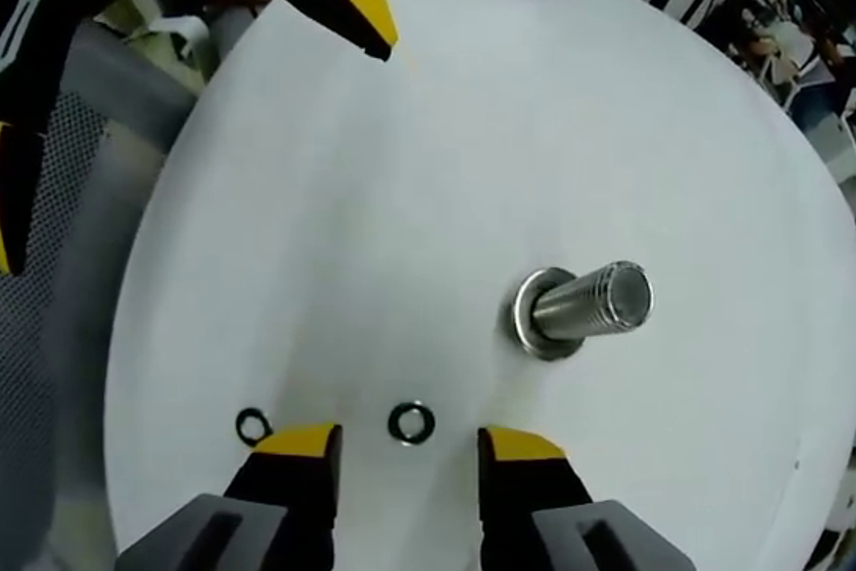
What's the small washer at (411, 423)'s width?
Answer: 1.9 cm
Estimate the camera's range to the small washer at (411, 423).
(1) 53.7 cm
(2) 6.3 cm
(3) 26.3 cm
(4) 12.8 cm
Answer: 4
